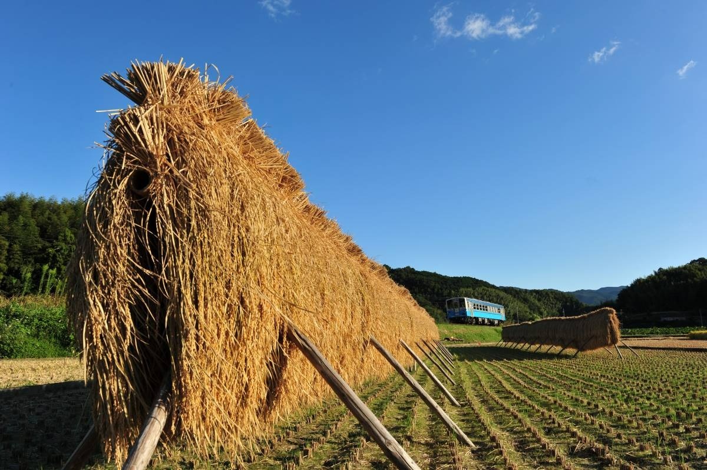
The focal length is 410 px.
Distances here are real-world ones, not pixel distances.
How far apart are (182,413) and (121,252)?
114 cm

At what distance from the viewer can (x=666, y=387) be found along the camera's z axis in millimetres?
10469

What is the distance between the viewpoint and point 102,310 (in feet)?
8.54

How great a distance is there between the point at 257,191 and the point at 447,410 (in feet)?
21.8

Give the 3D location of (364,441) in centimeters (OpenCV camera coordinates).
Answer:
(15, 286, 566)

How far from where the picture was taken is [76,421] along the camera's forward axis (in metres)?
6.74

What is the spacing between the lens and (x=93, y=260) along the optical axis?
8.88 ft

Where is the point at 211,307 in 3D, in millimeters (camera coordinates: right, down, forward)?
(-992, 507, 2854)

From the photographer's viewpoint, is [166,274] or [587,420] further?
[587,420]

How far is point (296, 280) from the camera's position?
4.13 m

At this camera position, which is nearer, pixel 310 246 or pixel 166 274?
pixel 166 274

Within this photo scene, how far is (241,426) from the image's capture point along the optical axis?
10.6 ft

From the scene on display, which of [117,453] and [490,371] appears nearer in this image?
[117,453]

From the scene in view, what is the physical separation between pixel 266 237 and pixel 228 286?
0.65 meters

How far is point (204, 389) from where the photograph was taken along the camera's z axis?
2.76 meters

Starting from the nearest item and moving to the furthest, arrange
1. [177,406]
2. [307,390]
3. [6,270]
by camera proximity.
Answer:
[177,406]
[307,390]
[6,270]

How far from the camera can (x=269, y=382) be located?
3.96 meters

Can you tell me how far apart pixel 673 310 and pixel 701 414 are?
239 feet

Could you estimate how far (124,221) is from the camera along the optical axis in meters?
2.82

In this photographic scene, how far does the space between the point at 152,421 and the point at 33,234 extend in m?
36.5

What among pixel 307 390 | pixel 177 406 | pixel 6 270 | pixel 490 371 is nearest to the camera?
pixel 177 406

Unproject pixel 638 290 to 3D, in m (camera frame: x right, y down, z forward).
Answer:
(50.67, 9.78, 72.62)

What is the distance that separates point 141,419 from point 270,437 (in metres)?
3.33
